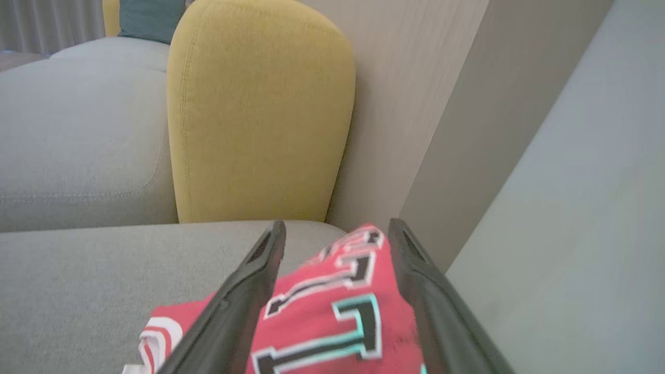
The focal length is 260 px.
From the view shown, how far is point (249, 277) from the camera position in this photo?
0.078 m

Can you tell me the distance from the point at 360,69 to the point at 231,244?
359mm

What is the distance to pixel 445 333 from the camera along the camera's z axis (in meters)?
0.061

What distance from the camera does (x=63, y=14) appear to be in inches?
86.53

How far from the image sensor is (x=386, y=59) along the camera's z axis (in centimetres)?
38.5

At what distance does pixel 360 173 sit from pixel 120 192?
431 mm

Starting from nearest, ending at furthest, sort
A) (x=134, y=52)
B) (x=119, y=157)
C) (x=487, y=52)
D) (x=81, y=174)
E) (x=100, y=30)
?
(x=487, y=52)
(x=81, y=174)
(x=119, y=157)
(x=134, y=52)
(x=100, y=30)

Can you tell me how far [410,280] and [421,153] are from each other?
0.985ft

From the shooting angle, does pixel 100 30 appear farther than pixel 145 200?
Yes

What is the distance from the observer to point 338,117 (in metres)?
0.434

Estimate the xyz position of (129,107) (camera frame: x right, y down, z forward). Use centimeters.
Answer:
(-59.2, -29.2, 72.6)

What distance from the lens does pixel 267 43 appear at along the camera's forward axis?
0.343 metres

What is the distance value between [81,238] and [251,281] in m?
0.369

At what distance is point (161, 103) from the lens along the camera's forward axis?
84.2 centimetres

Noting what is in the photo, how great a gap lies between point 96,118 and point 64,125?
0.085m

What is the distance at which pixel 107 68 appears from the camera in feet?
3.303

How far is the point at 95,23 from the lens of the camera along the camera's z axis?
91.66 inches

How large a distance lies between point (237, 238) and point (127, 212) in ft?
0.769

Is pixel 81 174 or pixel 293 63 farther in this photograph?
pixel 81 174

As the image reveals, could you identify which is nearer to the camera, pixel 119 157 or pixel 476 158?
pixel 476 158

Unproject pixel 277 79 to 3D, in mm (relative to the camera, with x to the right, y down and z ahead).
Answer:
(-80, -185, 366)

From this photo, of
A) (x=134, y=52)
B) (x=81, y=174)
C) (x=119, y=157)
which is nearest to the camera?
(x=81, y=174)

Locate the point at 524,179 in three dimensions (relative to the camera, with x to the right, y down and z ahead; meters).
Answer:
(0.334, -0.049, 0.440)
